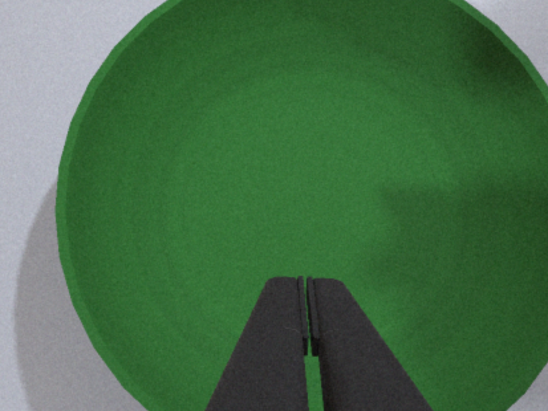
Give the depth of the bowl near column 321, row 179 relative to the camera.
a) 215 millimeters b) 378 millimeters
a
Please compute the straight-line distance between the point at column 9, row 273 and the bowl near column 321, row 179.
a) 56 millimeters b) 110 millimeters
b
From where this photo was taken, how far away is the point at column 534, row 52?
a) 875 millimeters b) 232 millimeters c) 1699 millimeters d) 450 millimeters
b
Say the depth of the point at column 317, row 74.
a) 219 millimeters b) 99 millimeters c) 147 millimeters d) 66 millimeters
a
What's the distance to the point at column 31, row 313 from the camera position?
a) 146 millimeters b) 205 millimeters c) 289 millimeters
b
what is distance between the point at column 417, row 252 and the point at column 31, row 313
a) 131 millimeters b) 202 millimeters
a
